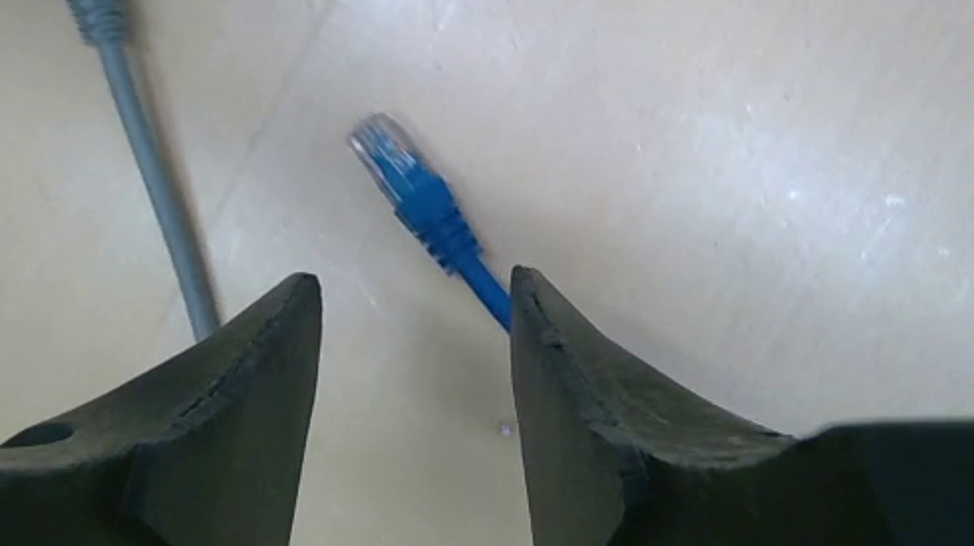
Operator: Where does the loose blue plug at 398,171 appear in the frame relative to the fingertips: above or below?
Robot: The loose blue plug at 398,171 appears above the fingertips in the frame.
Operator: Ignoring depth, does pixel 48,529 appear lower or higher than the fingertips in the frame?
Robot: Pixel 48,529 is lower in the frame.
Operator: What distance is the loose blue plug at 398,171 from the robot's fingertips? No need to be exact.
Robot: The gap between the jaw tips and the loose blue plug at 398,171 is about 2 inches.
